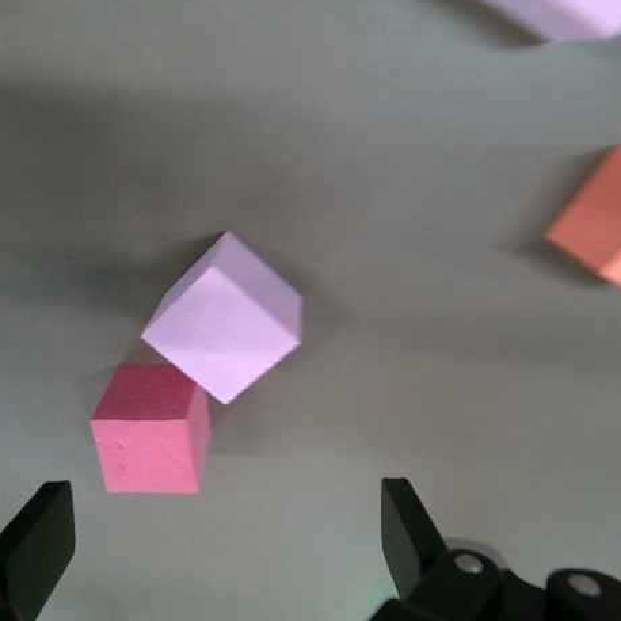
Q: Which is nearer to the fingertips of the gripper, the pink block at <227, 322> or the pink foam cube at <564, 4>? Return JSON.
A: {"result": "pink block"}
